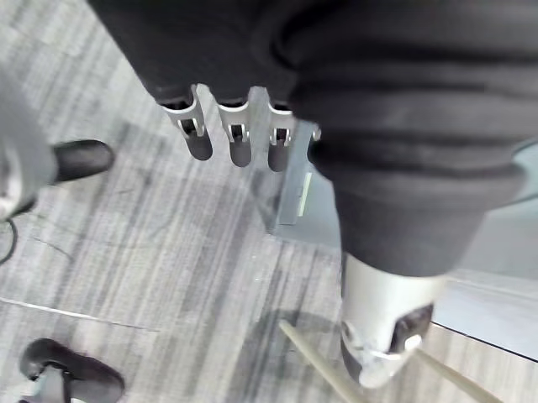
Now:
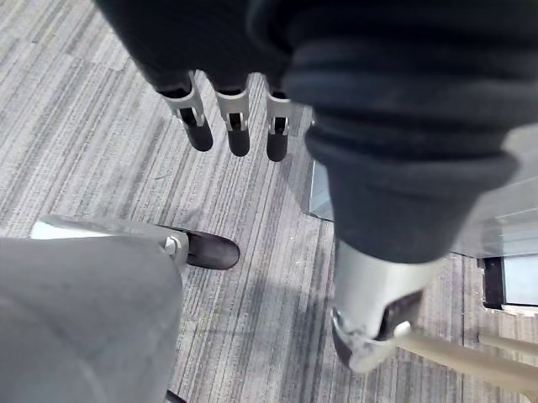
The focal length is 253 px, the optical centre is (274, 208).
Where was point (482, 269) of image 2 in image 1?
hidden
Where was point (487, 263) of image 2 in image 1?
hidden
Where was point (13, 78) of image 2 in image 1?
out of view
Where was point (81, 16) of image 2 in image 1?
out of view
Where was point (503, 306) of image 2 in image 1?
hidden
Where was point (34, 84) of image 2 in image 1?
out of view
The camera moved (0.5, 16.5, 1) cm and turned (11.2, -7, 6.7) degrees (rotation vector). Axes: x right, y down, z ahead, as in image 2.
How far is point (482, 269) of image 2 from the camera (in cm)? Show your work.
In image 1: hidden, so can't triangulate
Depth by eye ≈ 66.4 cm
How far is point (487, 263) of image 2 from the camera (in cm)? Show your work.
In image 1: hidden, so can't triangulate
Depth by eye ≈ 66.0 cm
